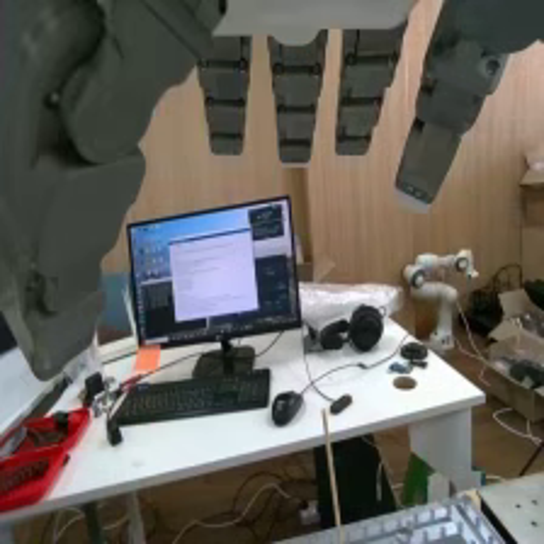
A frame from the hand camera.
Query: Which one is closer to the lens, the white side table at pixel (195, 445) or the surface at (523, 197), in this image?
A) the white side table at pixel (195, 445) B) the surface at (523, 197)
Result: A) the white side table at pixel (195, 445)
Query: Check if the surface at (372, 253) is closer to camera than the surface at (528, 348).
A) Yes B) No
Result: B) No
Query: Is it more than 3.7 m from the camera to the surface at (316, 190)?
A) No B) Yes
Result: A) No
Query: What distance separates the surface at (125, 241) from the camera?
A) 4.9 m B) 2.7 m
Result: B) 2.7 m
